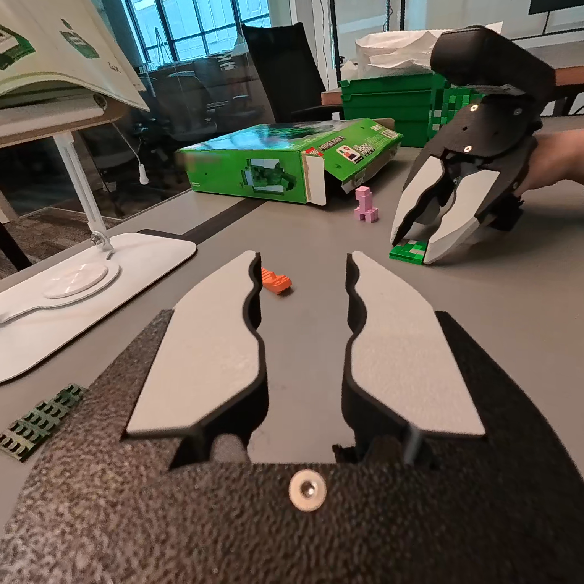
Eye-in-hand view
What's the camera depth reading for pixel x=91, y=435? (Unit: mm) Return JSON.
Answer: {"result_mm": 64}
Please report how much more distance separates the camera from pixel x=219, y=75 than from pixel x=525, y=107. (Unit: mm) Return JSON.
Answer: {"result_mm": 3299}
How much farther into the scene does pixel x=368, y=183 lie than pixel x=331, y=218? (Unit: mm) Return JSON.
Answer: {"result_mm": 83}
